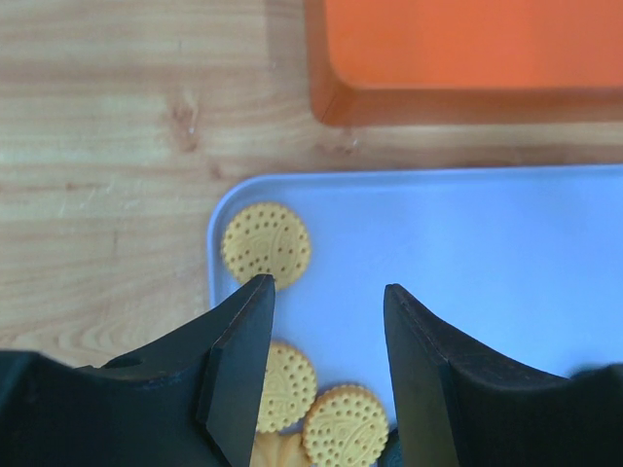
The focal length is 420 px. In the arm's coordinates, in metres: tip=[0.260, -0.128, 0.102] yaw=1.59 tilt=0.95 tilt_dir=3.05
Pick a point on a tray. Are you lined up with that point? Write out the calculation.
Tray: at (550, 255)
Going straight down, the gripper lands at: (305, 280)
Offset right in the image ≈ 0.152 m
Offset up in the image ≈ 0.018 m
Image right, in the arm's axes = (cos(yaw), sin(yaw)) = (cos(1.59), sin(1.59)) = (-0.019, 1.000)
Image up, in the arm's axes = (-sin(yaw), cos(yaw)) = (-1.000, -0.019)
Move = offset right · image right + offset up · image up = 0.152 · (-0.019, 1.000) + 0.018 · (-1.000, -0.019) = (-0.021, 0.152) m
New position = tip + move = (0.260, -0.128) + (-0.021, 0.152) = (0.239, 0.024) m
Length of the move = √((-0.021)² + 0.152²) = 0.153 m
Lined up (within 0.02 m)? 0.153 ≥ 0.02, so no
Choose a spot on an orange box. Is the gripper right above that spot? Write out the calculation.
Orange box: at (418, 60)
Going straight down, the gripper lands at: (305, 280)
Offset right in the image ≈ 0.040 m
Offset up in the image ≈ 0.098 m
Image right, in the arm's axes = (cos(yaw), sin(yaw)) = (cos(1.59), sin(1.59)) = (-0.019, 1.000)
Image up, in the arm's axes = (-sin(yaw), cos(yaw)) = (-1.000, -0.019)
Move = offset right · image right + offset up · image up = 0.040 · (-0.019, 1.000) + 0.098 · (-1.000, -0.019) = (-0.099, 0.038) m
New position = tip + move = (0.260, -0.128) + (-0.099, 0.038) = (0.161, -0.090) m
Length of the move = √((-0.099)² + 0.038²) = 0.106 m
Lined up (within 0.02 m)? 0.106 ≥ 0.02, so no
